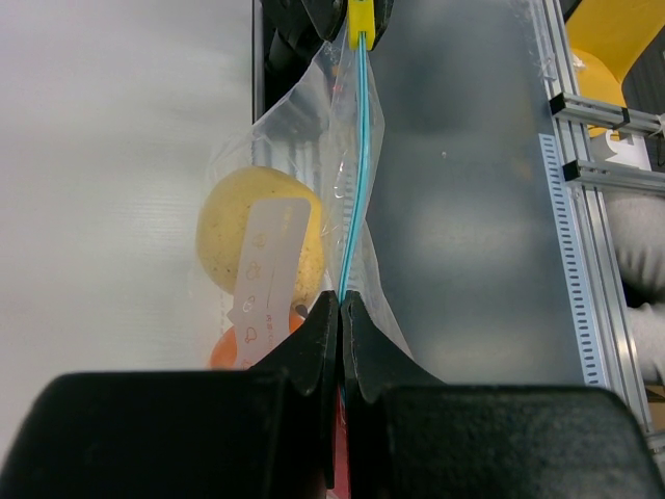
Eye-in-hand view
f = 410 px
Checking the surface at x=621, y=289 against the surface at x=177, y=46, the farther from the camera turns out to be the surface at x=621, y=289.
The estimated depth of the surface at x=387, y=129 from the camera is 55.3 centimeters.
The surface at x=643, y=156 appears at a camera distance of 73.1 centimeters.
